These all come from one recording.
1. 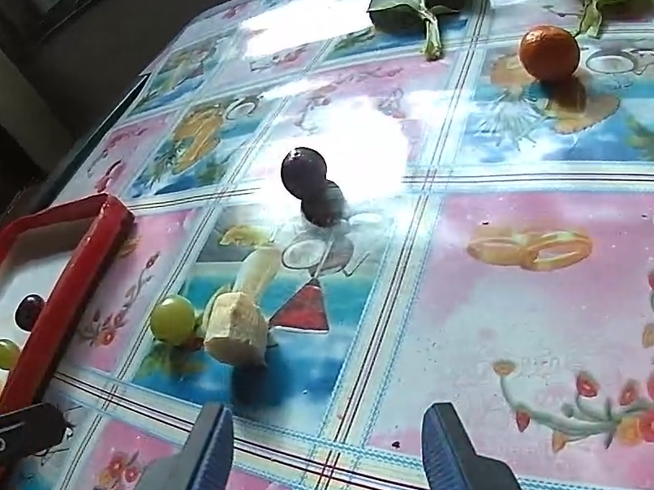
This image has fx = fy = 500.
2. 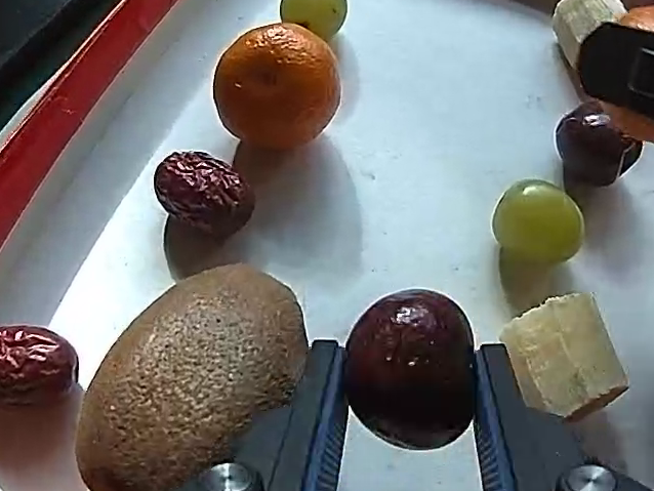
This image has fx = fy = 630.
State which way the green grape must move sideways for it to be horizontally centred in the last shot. left
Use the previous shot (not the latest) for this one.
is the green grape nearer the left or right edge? left
